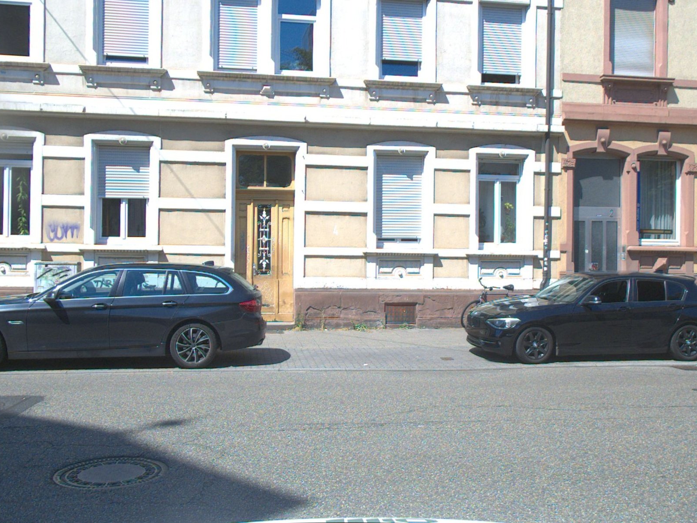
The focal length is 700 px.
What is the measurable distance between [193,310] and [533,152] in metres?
9.27

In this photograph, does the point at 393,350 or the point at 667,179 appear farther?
the point at 667,179

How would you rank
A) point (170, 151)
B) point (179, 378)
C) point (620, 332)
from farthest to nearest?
point (170, 151) > point (620, 332) > point (179, 378)

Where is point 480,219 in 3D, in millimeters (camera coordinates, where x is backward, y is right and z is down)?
(-16406, 3082, -936)

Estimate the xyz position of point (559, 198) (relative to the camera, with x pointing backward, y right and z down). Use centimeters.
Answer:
(-1628, 486, -138)

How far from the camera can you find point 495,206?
16377 millimetres

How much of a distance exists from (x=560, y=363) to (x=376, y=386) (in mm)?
3775

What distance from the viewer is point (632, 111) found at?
1649cm

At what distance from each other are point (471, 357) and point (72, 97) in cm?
958

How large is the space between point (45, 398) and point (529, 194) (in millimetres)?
11616

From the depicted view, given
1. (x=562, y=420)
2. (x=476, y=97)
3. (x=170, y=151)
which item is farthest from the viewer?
(x=476, y=97)

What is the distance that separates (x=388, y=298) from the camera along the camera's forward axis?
1555 cm

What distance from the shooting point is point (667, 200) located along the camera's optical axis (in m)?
17.3

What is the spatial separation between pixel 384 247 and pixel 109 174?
6.12m

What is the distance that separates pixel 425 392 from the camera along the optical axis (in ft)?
27.8

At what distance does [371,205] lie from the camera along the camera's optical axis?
15.6 metres

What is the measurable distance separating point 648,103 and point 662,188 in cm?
209

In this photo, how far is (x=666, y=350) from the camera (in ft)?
38.4

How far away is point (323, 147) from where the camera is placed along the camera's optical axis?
15.5 meters

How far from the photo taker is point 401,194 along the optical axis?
15.9 meters

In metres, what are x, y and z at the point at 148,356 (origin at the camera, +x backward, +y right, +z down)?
(-10.40, -2.96, 1.34)

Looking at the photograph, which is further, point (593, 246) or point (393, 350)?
point (593, 246)

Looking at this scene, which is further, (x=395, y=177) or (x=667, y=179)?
(x=667, y=179)
